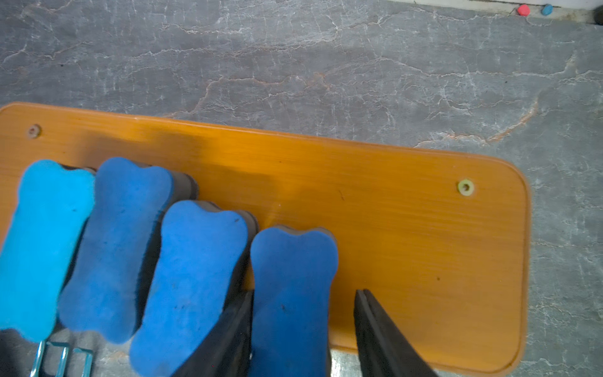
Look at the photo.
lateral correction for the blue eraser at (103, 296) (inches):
left by 3.3
